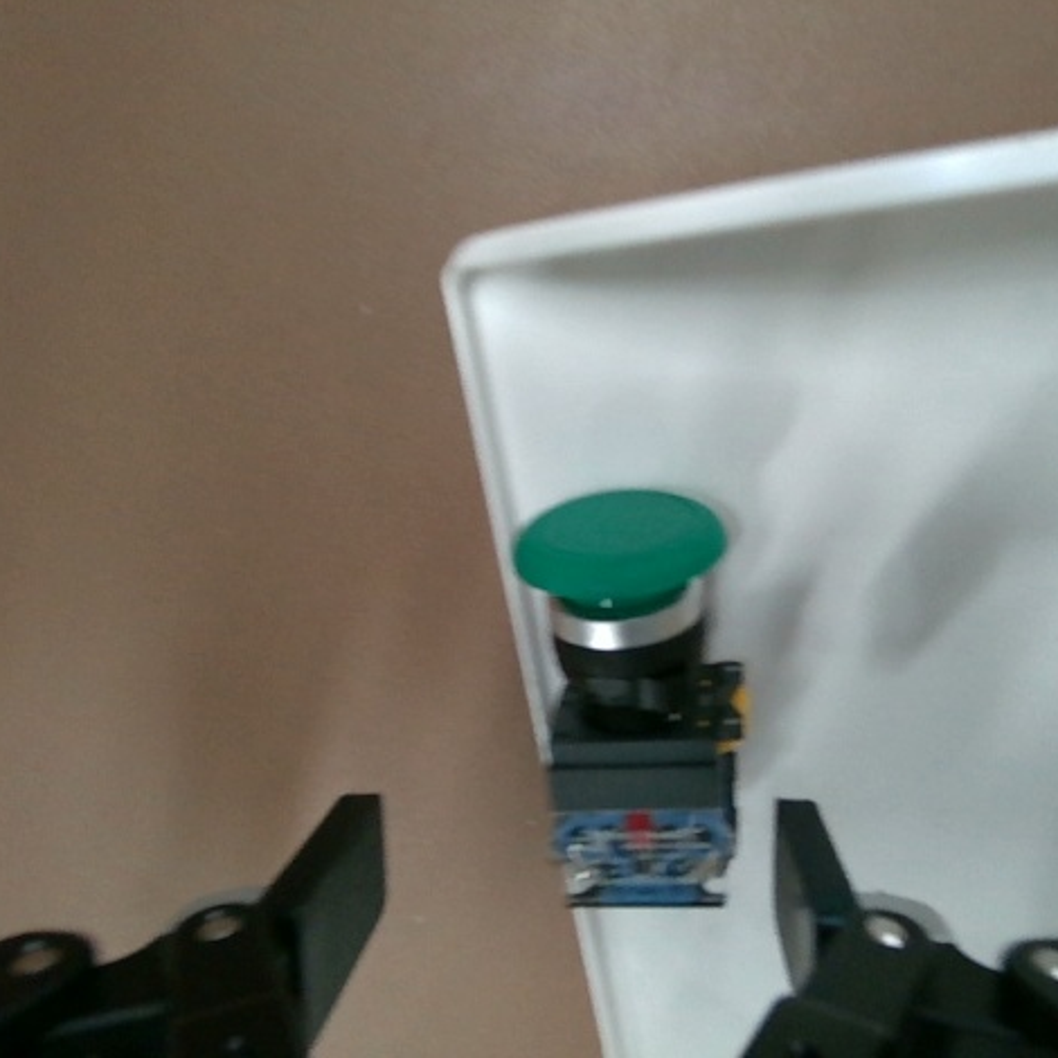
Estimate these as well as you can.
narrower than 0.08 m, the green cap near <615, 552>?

Yes.

